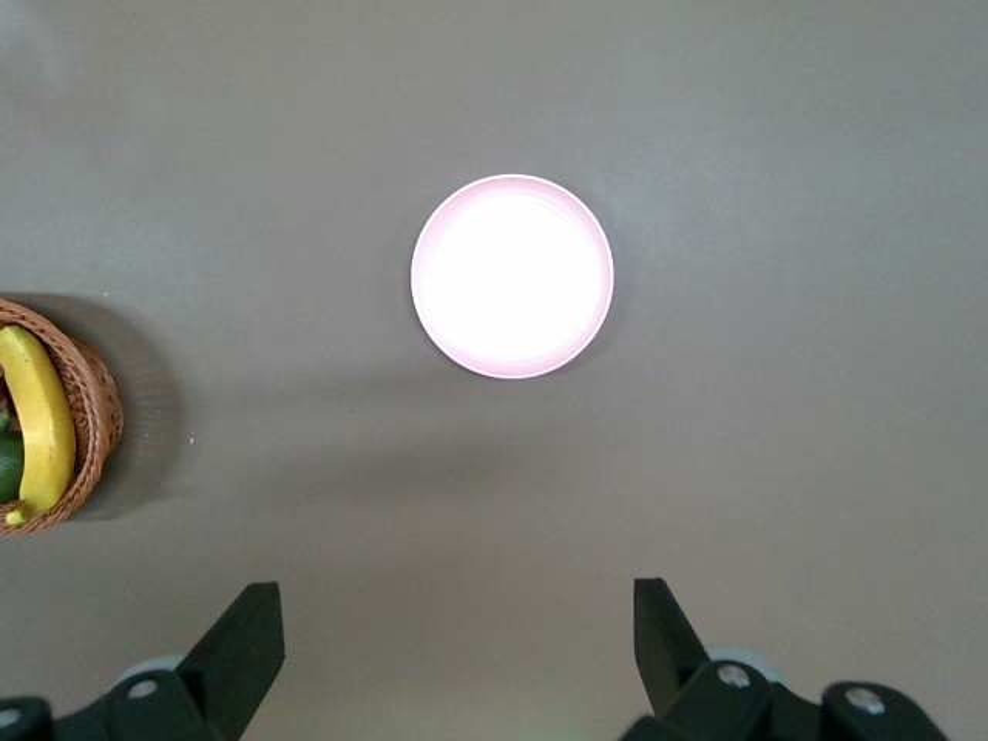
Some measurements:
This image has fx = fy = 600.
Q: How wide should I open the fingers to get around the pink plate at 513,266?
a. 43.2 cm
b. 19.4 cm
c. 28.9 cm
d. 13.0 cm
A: b
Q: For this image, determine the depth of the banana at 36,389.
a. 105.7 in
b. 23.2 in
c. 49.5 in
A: b
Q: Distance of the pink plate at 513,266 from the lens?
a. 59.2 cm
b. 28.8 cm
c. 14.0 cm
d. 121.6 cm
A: a
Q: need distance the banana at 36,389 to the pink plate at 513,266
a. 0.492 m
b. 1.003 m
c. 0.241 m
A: a
